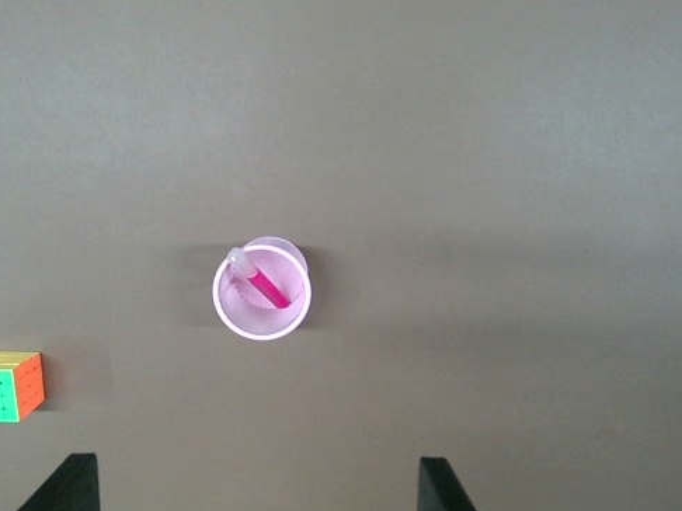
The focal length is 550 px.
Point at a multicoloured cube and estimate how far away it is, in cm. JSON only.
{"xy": [0, 383], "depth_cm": 56.5}
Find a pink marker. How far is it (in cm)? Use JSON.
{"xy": [240, 264], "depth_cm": 48.6}
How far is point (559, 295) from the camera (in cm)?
59.1
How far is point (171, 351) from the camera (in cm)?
61.5
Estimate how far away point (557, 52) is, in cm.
54.1
